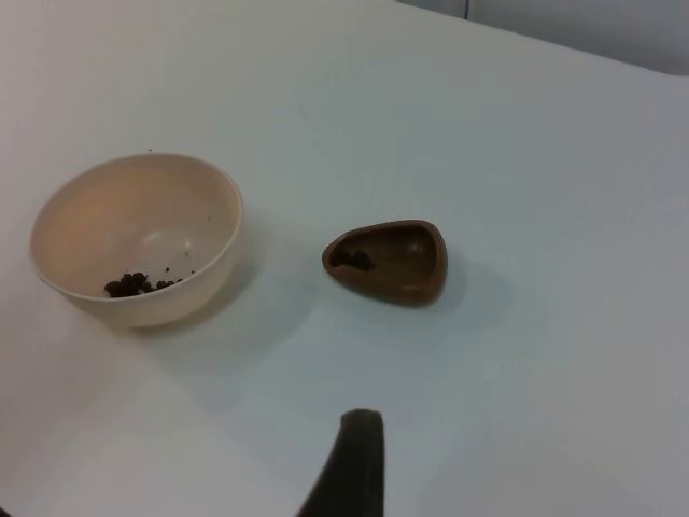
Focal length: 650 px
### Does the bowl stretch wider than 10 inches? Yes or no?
no

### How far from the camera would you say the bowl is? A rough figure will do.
approx. 21 inches

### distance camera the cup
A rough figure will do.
approx. 20 inches

